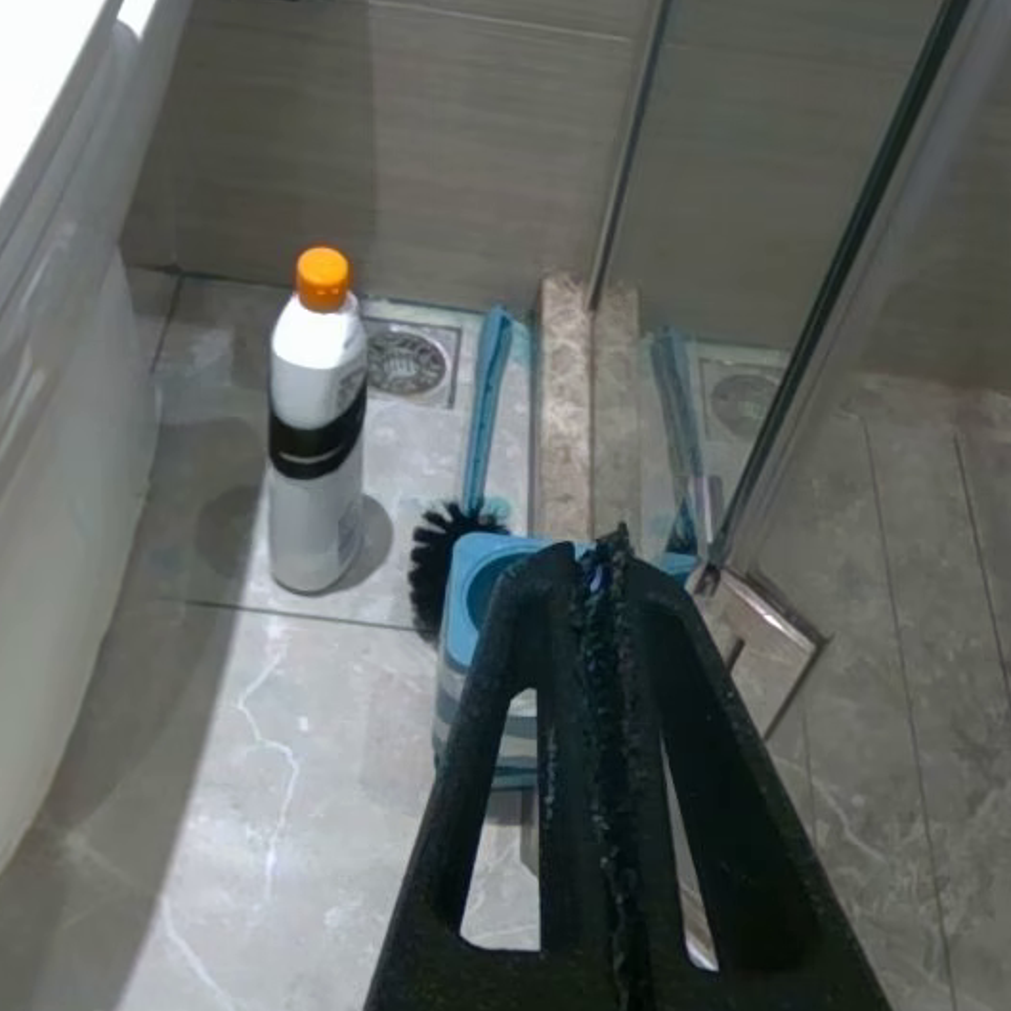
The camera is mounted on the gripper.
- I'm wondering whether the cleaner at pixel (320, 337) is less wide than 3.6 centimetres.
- No
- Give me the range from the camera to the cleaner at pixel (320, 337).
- 29.8 inches
